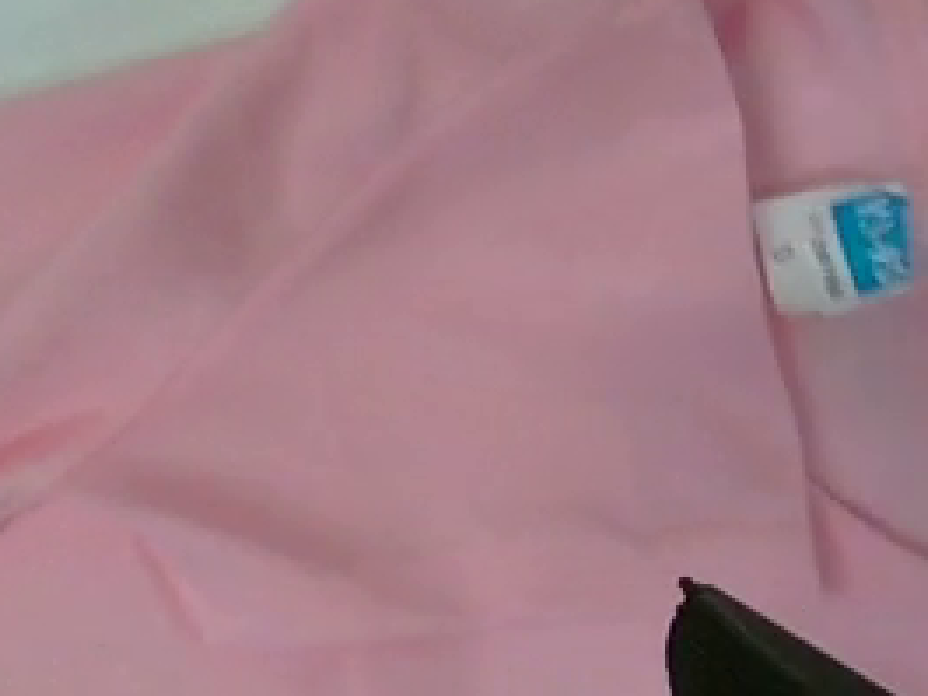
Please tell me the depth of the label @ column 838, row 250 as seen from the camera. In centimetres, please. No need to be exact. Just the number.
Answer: 28
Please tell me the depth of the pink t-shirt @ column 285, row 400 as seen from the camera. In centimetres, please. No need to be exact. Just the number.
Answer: 32
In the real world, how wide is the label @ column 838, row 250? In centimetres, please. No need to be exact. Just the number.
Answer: 3
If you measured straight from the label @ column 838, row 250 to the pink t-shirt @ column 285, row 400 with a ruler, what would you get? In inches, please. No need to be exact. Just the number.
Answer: 5
